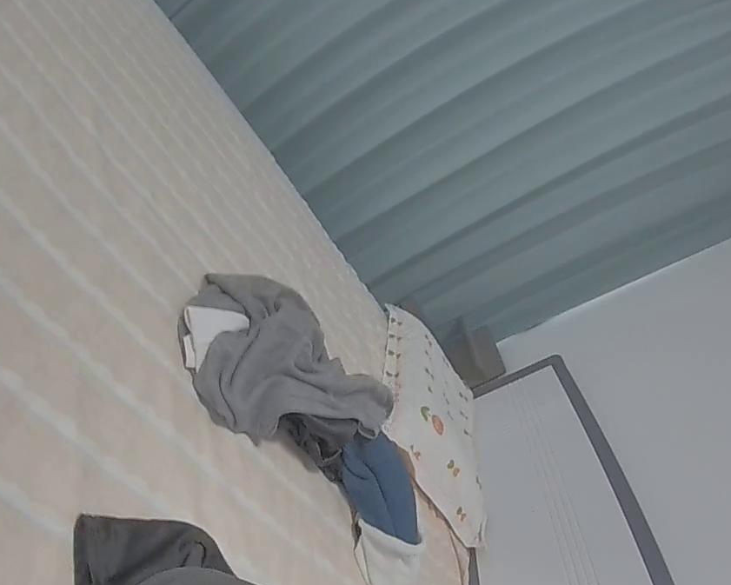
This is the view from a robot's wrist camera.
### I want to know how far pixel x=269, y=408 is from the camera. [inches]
From the viewpoint of this photo, pixel x=269, y=408 is 20.1 in away.

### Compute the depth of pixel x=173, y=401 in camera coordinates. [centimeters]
Pixel x=173, y=401 lies at roughly 45.7 cm from the camera.

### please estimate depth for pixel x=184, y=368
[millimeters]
Pixel x=184, y=368 appears at a camera distance of 502 mm.

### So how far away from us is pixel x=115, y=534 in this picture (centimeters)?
From where the picture was taken, pixel x=115, y=534 is about 27.9 cm away.

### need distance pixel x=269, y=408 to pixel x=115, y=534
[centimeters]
The distance from pixel x=269, y=408 to pixel x=115, y=534 is 24.8 cm.

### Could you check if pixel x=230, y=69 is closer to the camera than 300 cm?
Yes.

